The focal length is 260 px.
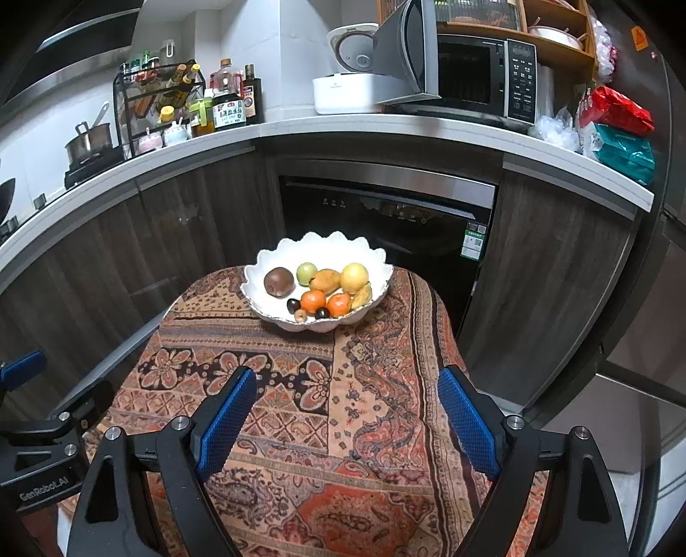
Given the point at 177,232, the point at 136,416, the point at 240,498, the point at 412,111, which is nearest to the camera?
the point at 240,498

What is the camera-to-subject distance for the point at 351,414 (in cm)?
33.3

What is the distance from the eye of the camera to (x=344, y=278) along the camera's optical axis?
505 mm

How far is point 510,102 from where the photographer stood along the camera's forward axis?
16.83 inches

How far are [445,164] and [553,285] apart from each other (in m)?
0.355

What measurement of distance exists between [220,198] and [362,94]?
541mm

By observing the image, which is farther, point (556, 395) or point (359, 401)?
point (556, 395)

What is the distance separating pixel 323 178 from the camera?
64.3cm

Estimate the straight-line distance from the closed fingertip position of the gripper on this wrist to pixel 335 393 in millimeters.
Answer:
255

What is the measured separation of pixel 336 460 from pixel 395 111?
86.8 cm

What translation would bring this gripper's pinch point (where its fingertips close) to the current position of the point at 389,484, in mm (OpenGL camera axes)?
(49, -186, -120)

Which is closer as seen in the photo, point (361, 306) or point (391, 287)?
point (361, 306)

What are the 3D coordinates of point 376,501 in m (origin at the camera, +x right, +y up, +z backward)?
(0.034, -0.234, -0.230)

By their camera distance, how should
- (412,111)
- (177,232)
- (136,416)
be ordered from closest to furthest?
(136,416)
(177,232)
(412,111)

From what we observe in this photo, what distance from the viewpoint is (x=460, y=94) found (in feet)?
1.685

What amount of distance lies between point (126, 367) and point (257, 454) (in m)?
0.512

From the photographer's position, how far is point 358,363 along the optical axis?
40.3cm

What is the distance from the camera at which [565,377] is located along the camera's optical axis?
1.674 ft

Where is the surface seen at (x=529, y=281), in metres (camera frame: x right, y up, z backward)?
(0.407, 0.030, -0.487)

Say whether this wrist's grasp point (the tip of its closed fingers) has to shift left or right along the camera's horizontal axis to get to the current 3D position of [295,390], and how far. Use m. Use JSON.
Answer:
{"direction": "left", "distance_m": 0.076}

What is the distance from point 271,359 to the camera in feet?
1.355

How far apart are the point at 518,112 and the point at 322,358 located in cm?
72.4

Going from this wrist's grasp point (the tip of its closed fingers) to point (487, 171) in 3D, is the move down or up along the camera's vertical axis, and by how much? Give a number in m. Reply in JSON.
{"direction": "up", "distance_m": 0.277}

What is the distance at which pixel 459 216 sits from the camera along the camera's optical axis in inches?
20.00

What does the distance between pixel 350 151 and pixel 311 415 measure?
0.554 metres

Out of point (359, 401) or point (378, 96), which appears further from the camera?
point (378, 96)

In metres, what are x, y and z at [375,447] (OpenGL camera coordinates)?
(0.037, -0.192, -0.293)
